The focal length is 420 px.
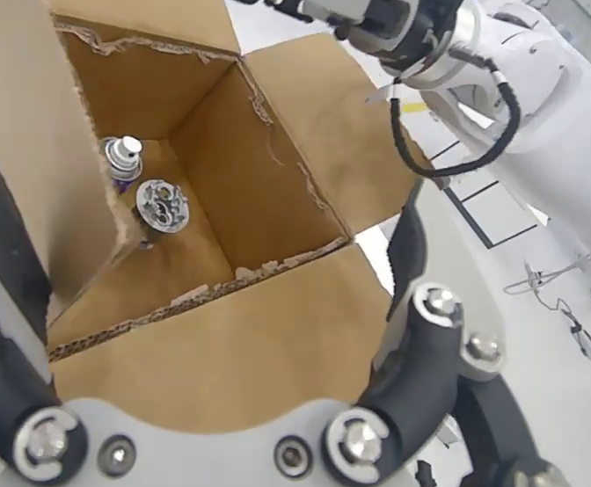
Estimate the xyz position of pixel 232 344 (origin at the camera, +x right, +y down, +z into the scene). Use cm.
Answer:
(-3.6, 5.8, 25.4)

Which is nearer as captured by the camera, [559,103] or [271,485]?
[271,485]

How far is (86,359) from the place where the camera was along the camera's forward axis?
0.617ft

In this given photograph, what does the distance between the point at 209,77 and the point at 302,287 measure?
0.847ft

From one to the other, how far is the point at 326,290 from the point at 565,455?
8.916 ft

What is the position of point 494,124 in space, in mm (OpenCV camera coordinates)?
(155, -94, 352)

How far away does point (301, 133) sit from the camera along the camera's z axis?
416 mm

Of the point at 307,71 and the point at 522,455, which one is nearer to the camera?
the point at 522,455

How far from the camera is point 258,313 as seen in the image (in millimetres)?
280

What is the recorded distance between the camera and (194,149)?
490 mm

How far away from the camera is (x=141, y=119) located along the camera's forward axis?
17.66 inches

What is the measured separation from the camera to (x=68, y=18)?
0.270 meters

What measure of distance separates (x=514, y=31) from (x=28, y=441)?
0.397m

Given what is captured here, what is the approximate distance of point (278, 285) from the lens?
30.8 cm

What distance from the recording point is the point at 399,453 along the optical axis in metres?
0.072

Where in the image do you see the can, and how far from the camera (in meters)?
(120, 156), 0.405 meters

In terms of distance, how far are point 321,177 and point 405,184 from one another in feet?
0.283
